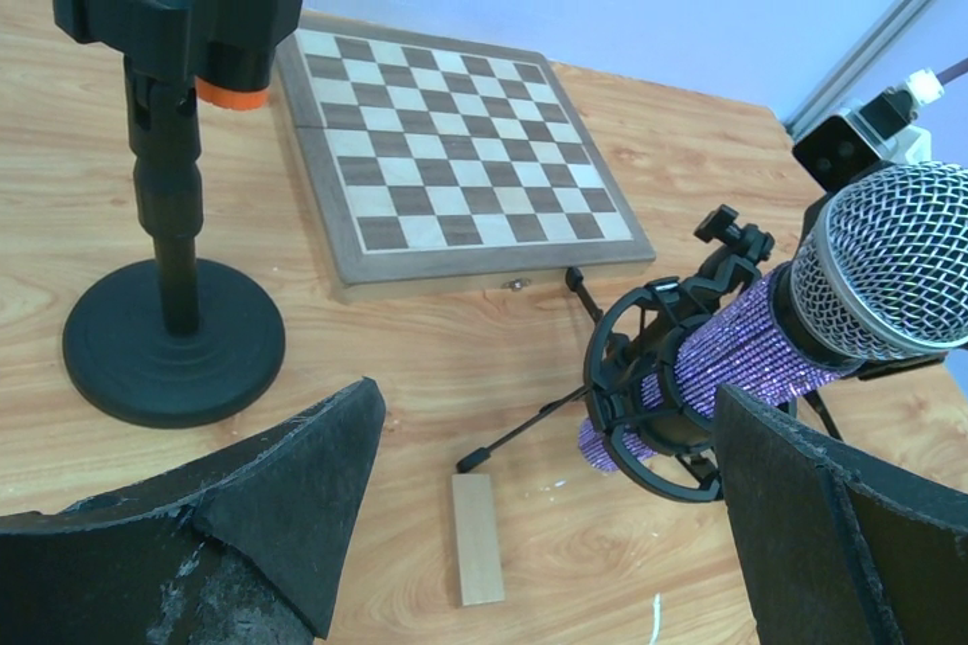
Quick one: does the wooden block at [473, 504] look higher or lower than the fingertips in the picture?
lower
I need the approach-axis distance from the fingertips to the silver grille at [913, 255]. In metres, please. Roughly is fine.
around 0.04m
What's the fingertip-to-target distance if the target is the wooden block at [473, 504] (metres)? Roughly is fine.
around 0.23m
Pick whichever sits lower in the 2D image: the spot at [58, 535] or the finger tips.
the spot at [58, 535]
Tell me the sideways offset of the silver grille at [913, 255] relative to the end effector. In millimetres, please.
102mm to the right
